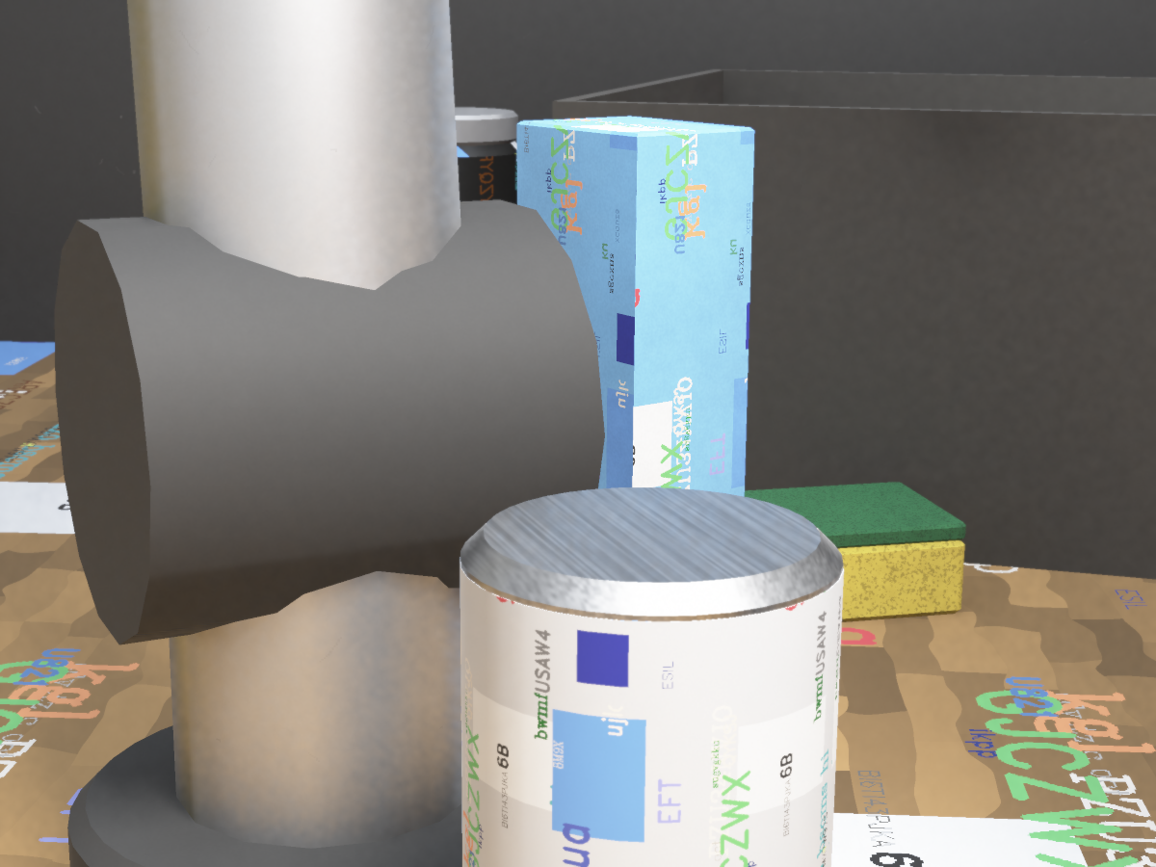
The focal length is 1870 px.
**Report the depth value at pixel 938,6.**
47.3 inches

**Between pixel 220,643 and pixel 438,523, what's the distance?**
2.1 inches

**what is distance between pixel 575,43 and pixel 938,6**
9.2 inches

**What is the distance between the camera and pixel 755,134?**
27.6 inches

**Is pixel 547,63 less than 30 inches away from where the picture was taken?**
No

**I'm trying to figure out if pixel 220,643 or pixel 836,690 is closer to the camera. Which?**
Pixel 836,690

